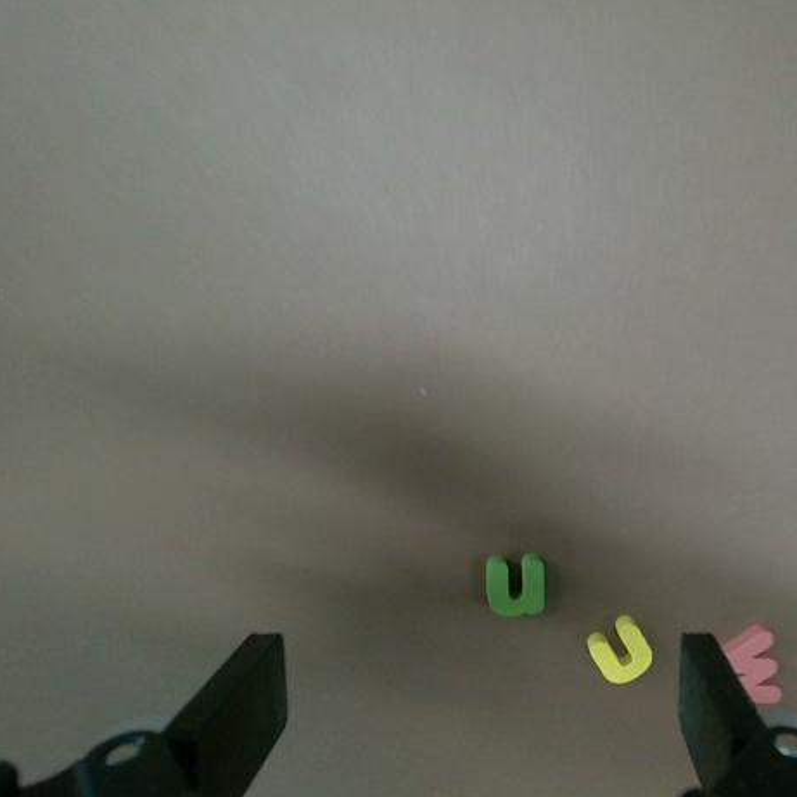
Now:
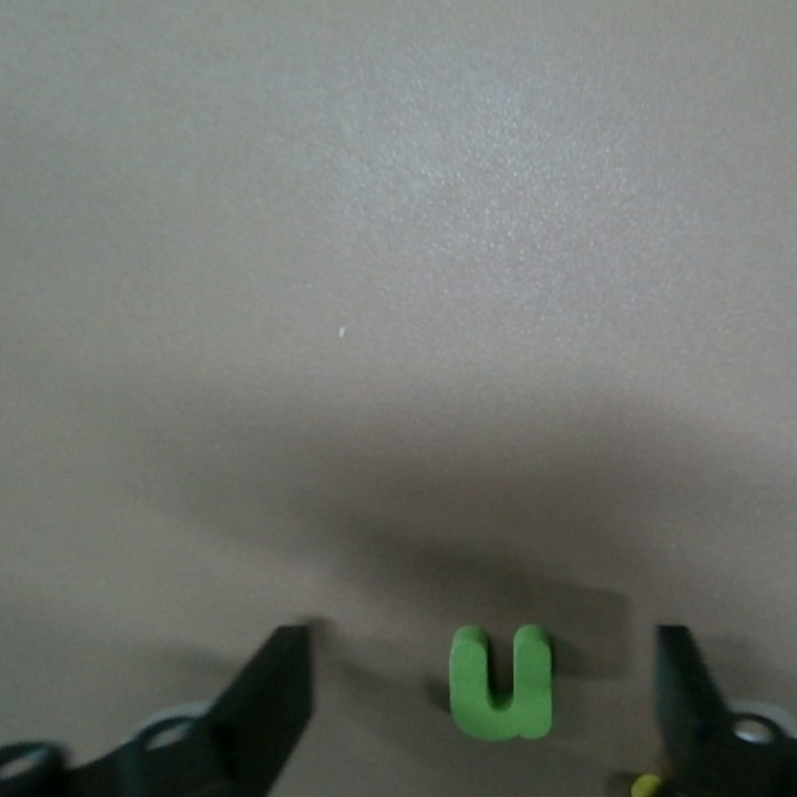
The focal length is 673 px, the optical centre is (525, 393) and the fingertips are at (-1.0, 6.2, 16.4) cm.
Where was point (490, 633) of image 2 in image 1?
[508, 557]
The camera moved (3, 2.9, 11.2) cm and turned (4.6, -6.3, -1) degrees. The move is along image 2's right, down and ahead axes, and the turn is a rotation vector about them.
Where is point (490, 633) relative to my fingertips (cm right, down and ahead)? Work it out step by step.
In image 1: (508, 557)
Lens distortion: small
Corrected for the turn = (508, 557) rotated by (-4.6, 6.3, 1) degrees = (579, 616)
Disparity in x = 579 - 490 = 89 px
Pixels from centre = 579 - 525 = 54 px
Depth = (focal length * move right - pixels from centre * move ahead) / disparity = (673 * 3 - 54 * 11.2) / 89 = (2019 - 604.8) / 89 = 1414.2 / 89 = 15.9 cm
Right of the camera = (x - centre x) * depth / focal length = (490 - 525) * 15.9 / 673 = -0.8 cm
Down from the camera = (y - centre y) * depth / focal length = (633 - 393) * 15.9 / 673 = 5.7 cm
From the fingertips = (right, down, depth) - fingertips = (-0.8, 5.7, 15.9) - (-1.0, 6.2, 16.4) = (0.2, -0.5, -0.5) cm
If I closed now, would that point be between the fingertips? yes
